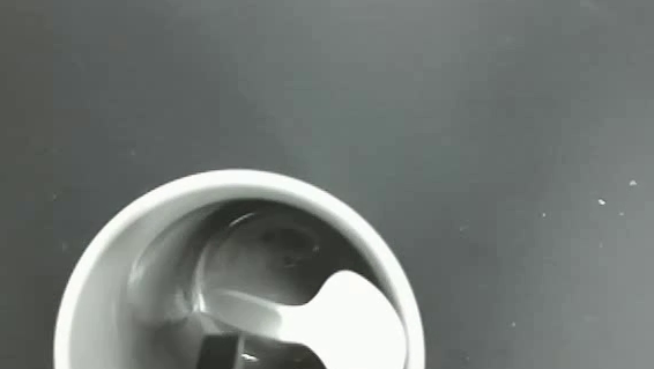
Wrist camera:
**Question:** please estimate depth for the surface at (52,144)
Use inches.
**Answer:** 12.5

**Question:** Where in the image can you see a white spoon?
**Answer:** (362,338)

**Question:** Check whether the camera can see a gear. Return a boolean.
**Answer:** false

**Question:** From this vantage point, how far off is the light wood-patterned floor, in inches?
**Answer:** not in this picture

**Question:** What distance separates the surface at (647,270) from the surface at (284,250), in inches?
**Answer:** 5.3

